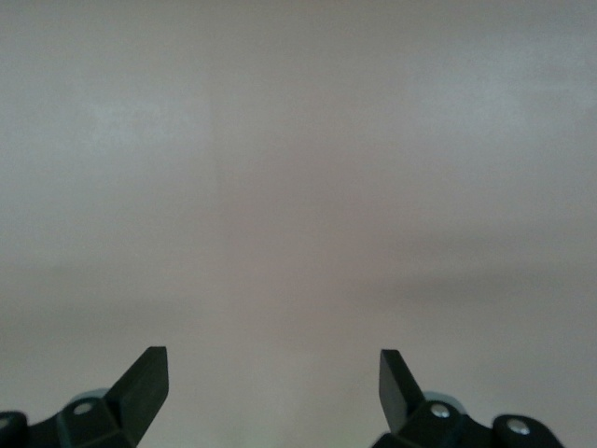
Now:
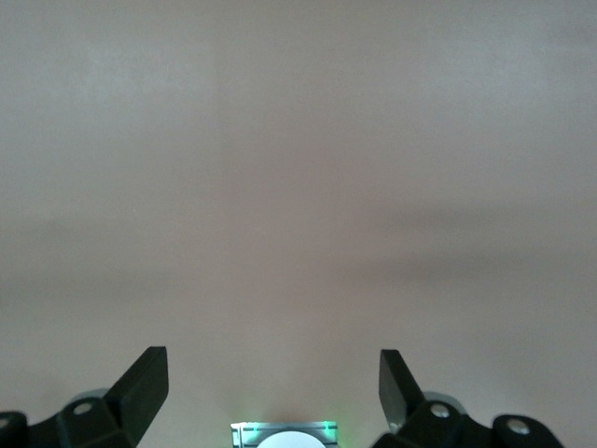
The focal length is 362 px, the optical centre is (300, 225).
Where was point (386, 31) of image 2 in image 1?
[369, 79]
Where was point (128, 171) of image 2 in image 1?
[130, 217]
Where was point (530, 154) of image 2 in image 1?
[517, 187]
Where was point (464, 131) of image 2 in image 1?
[450, 167]
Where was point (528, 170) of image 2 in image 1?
[516, 202]
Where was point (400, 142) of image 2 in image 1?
[389, 180]
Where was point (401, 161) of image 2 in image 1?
[391, 198]
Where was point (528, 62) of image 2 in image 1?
[506, 101]
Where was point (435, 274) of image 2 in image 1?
[432, 308]
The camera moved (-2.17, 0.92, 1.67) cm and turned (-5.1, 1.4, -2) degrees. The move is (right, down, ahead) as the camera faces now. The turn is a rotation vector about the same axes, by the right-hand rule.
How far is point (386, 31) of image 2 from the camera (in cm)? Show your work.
Match in image 1: (369, 79)
Lens distortion: small
Corrected for the turn = (369, 79) rotated by (5.1, -1.4, 2) degrees = (368, 43)
Disparity in x = 368 - 386 = -18 px
Pixels from centre = 368 - 300 = 68 px
Depth = (focal length × move right - pixels from centre × move ahead) / disparity = (362 × (-2.17) - 68 × 1.67) / (-18) = (-785.54 - 113.56) / (-18) = -899.1 / (-18) = 50.0 cm
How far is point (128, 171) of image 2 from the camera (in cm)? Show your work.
Match in image 1: (130, 217)
Lens distortion: small
Corrected for the turn = (130, 217) rotated by (5.1, -1.4, 2) degrees = (119, 178)
Disparity in x = 119 - 128 = -9 px, too small to triangulate
Estimated depth ≈ 53.5 cm
